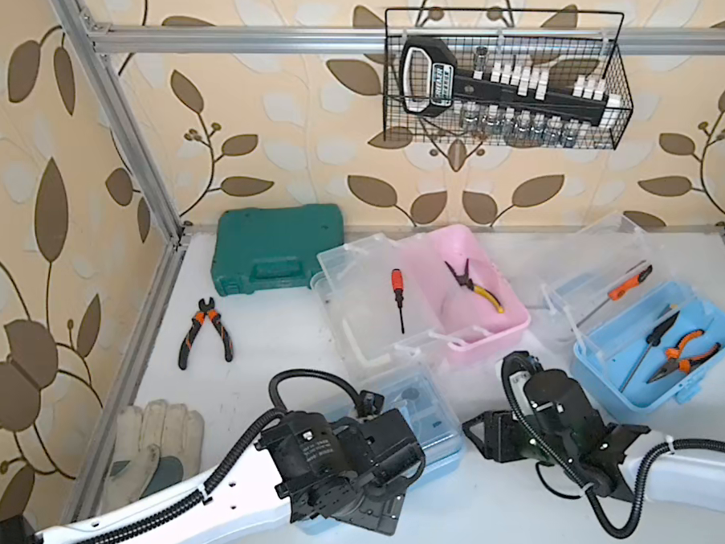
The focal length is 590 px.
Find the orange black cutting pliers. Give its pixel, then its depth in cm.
(207, 310), 108.5 cm
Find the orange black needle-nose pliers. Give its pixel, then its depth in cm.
(672, 359), 101.3 cm
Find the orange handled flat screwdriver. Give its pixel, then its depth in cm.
(629, 284), 100.4 cm
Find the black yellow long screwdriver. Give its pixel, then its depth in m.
(653, 339), 1.041 m
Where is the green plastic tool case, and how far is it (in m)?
(255, 247), 1.144 m
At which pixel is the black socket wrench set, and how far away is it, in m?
(498, 105), 0.882 m
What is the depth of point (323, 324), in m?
1.069
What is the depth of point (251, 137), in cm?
109.2
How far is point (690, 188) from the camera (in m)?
1.185
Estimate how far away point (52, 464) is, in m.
0.884
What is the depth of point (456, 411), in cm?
83.9
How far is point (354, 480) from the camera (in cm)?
51.6
